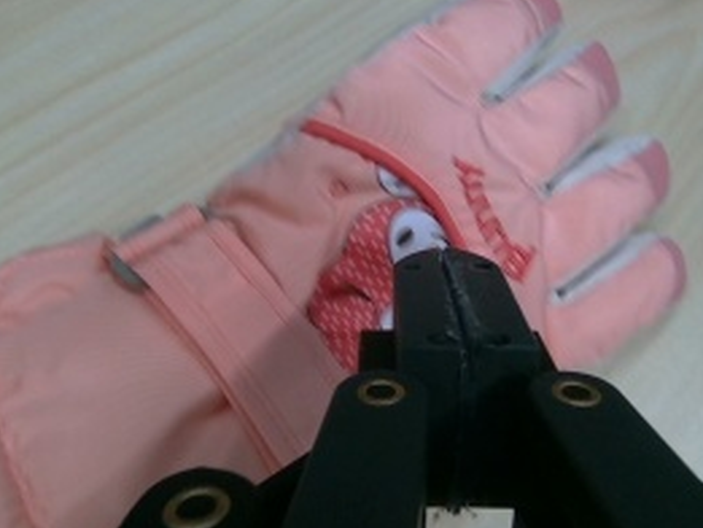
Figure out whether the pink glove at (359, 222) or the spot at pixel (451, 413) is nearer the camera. The spot at pixel (451, 413) is closest.
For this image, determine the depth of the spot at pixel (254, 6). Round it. Its depth is about 22 cm.
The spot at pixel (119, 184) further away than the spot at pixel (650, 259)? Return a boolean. True
